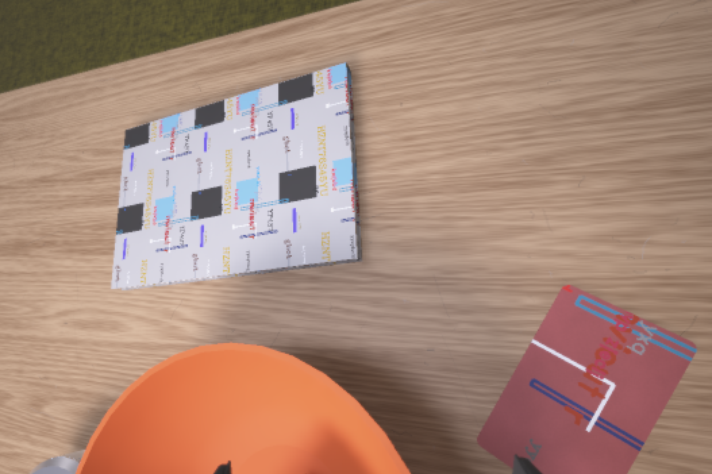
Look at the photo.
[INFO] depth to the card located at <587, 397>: 18.0 centimeters.
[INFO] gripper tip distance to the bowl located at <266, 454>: 13.7 centimeters.
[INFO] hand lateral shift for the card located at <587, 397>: Right: 10.1 centimeters.
